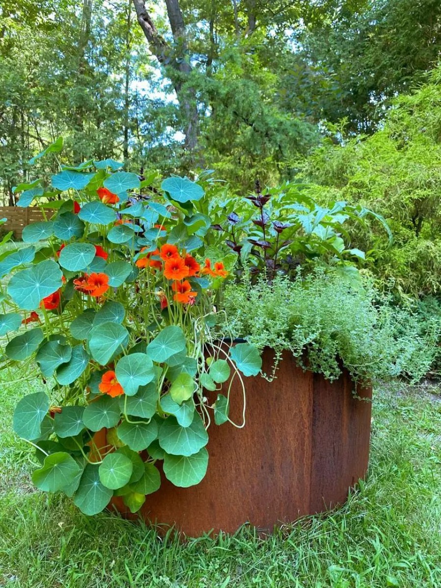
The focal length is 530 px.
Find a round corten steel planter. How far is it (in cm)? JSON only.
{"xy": [273, 455], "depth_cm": 148.9}
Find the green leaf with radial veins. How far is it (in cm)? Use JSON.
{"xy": [35, 284], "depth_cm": 135.0}
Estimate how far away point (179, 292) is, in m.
1.399
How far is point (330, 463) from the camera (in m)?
1.567
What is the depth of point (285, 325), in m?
1.466
